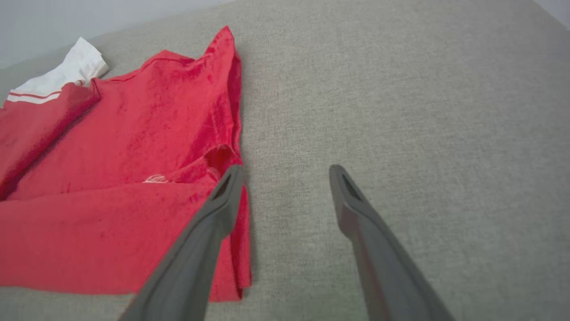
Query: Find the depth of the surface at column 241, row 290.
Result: It's about 13.9 cm away.
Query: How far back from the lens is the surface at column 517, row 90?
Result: The surface at column 517, row 90 sits about 17.0 cm away.
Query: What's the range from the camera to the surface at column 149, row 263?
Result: Somewhere near 15.1 cm.
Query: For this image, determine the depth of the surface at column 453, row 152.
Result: It's roughly 15.6 cm from the lens.
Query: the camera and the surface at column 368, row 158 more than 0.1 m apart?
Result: yes
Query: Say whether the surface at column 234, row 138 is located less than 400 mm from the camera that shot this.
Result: yes
